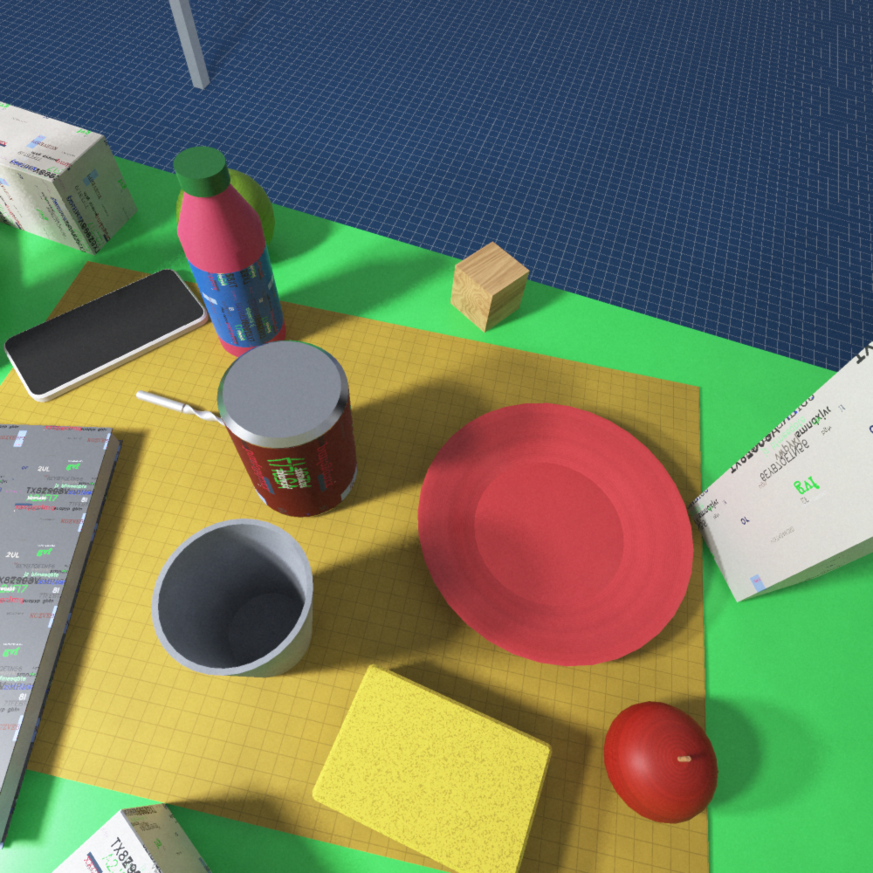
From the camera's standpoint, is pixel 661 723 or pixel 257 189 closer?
pixel 661 723

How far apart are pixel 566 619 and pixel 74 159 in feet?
1.672

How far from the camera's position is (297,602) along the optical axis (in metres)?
0.381

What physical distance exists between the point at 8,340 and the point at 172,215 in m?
0.183

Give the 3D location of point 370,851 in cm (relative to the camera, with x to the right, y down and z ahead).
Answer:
(-3.6, 22.7, 32.4)

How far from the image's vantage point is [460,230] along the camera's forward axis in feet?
4.793

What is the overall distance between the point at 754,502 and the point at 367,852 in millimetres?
303

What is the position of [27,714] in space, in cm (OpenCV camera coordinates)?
(-23.0, 15.6, 33.4)

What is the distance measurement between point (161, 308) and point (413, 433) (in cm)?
23.4

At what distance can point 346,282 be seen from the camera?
1.735 feet

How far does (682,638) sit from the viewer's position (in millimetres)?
392

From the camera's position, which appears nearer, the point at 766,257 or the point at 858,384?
the point at 858,384

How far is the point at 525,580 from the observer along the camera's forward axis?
1.314 ft

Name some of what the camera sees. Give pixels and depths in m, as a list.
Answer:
- can [292, 425]: 0.326 m
- bottle [227, 253]: 0.384 m

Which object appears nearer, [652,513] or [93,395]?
[652,513]

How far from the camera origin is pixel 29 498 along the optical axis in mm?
389

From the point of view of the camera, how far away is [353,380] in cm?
47.5

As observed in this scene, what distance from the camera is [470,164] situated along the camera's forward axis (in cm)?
158.8
